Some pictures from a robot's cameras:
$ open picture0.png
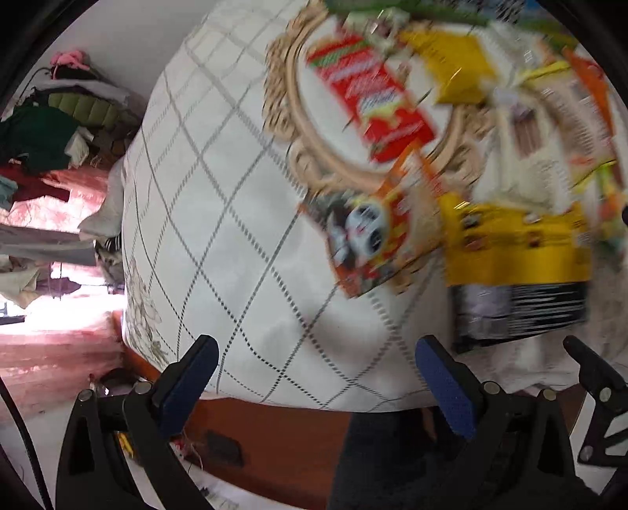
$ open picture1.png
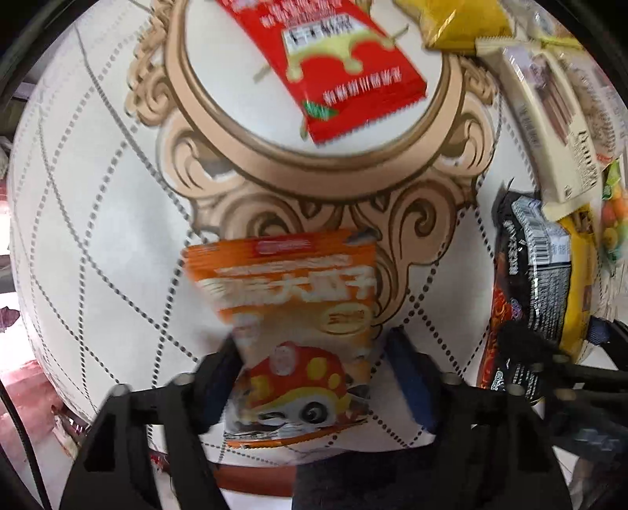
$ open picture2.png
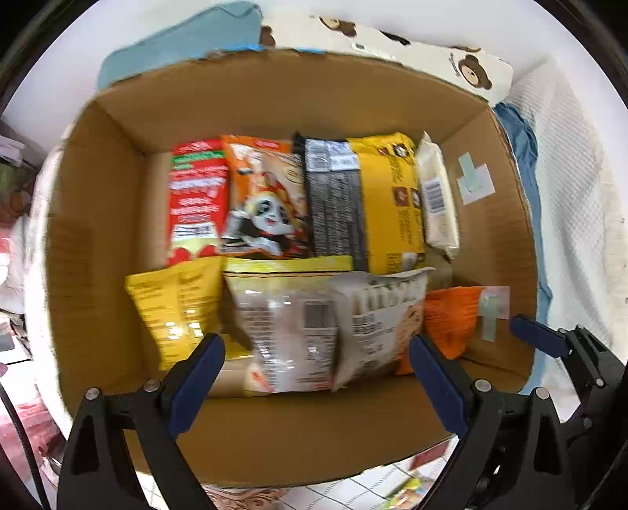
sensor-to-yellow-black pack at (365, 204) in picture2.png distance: 17.4 cm.
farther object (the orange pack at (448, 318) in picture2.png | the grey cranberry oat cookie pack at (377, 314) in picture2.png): The orange pack.
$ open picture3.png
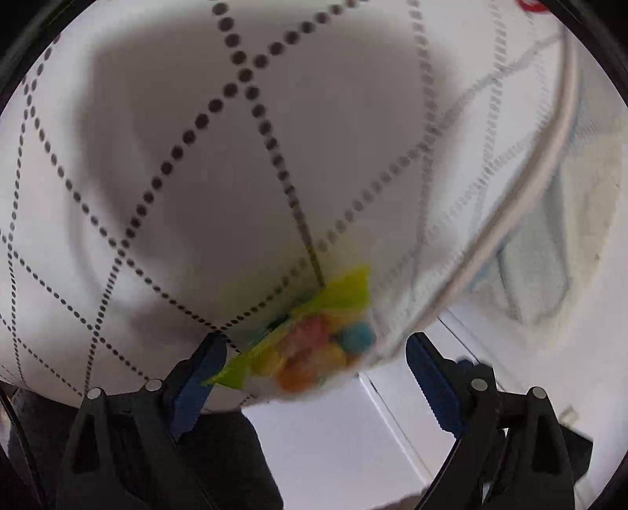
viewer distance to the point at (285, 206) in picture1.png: 9.5 cm.
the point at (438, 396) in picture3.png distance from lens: 7.4 cm.
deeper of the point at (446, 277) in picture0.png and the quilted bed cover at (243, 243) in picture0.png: The quilted bed cover at (243, 243) in picture0.png.
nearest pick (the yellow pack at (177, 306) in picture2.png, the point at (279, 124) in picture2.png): The yellow pack at (177, 306) in picture2.png.
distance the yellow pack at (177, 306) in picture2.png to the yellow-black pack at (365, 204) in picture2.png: 15.0 cm.
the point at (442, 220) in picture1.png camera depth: 10.3 cm.
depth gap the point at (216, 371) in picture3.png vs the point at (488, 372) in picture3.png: 2.8 cm.
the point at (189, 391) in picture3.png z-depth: 7.0 cm.
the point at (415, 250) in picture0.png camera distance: 13.1 cm.
